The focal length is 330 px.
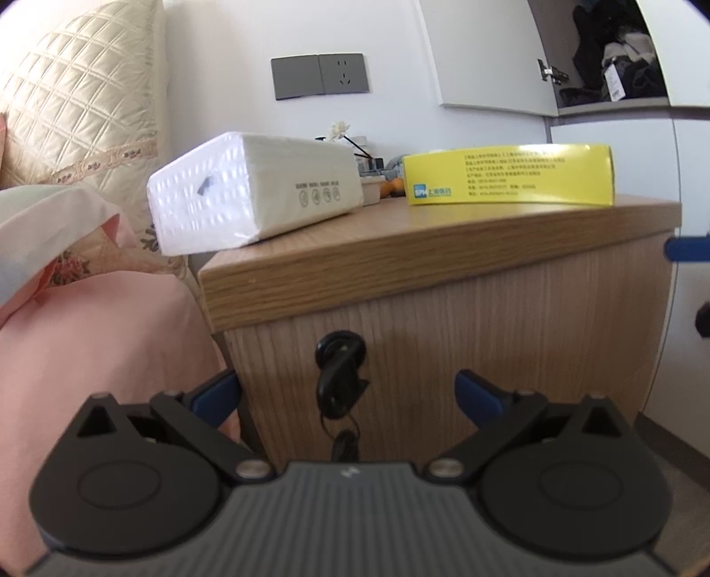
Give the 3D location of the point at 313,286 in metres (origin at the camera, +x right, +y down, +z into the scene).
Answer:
(-0.016, -0.003, 0.131)

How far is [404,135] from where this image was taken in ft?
1.868

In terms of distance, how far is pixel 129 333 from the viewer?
204mm

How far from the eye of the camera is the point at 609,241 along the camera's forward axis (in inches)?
6.62

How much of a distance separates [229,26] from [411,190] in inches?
21.14

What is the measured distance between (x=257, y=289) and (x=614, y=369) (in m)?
0.295

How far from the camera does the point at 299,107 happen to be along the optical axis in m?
0.515

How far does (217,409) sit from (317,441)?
0.071 m

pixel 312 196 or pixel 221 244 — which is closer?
pixel 221 244

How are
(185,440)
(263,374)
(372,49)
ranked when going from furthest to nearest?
(372,49)
(263,374)
(185,440)

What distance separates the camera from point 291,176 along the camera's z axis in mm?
176

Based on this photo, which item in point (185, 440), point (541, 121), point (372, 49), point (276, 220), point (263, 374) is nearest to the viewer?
point (185, 440)

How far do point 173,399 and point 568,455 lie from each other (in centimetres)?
10.5

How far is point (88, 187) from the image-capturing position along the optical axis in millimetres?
347

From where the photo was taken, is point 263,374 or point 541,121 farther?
point 541,121

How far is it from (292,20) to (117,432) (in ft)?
2.242

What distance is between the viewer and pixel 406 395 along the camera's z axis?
0.539 feet

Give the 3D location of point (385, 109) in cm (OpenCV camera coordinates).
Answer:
(6.3, -34.9, 54.7)

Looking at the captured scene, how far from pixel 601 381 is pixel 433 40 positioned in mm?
649

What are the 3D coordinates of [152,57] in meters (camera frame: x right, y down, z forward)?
(-0.327, -0.390, 0.355)

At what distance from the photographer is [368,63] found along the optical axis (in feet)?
1.680

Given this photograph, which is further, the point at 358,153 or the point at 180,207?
the point at 358,153

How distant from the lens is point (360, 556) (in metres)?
0.038
